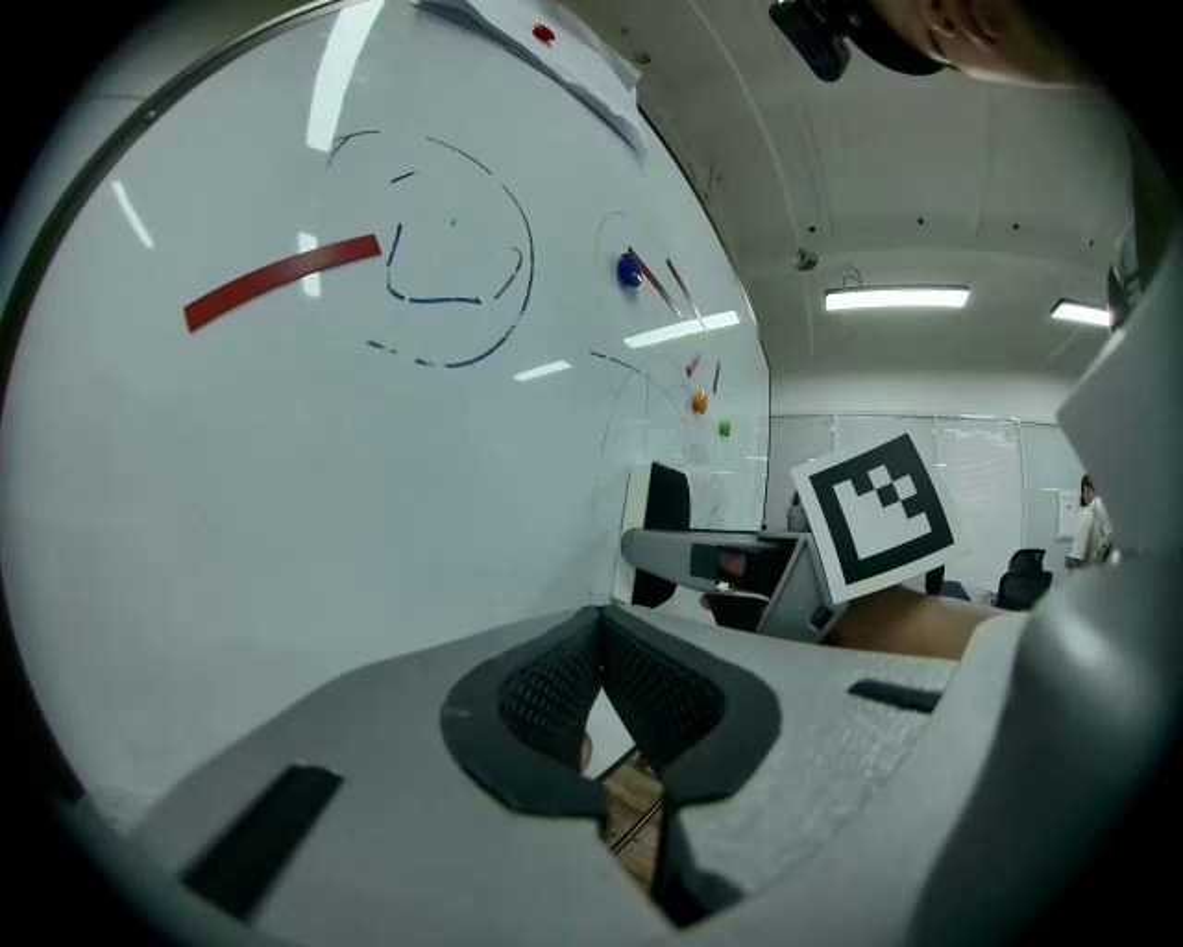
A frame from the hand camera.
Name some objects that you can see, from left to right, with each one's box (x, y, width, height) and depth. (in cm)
1. blue round magnet: [617, 253, 26, 36], 19.7 cm
2. ceiling light: [623, 311, 118, 37], 40.2 cm
3. whiteboard: [765, 414, 70, 117], 269.6 cm

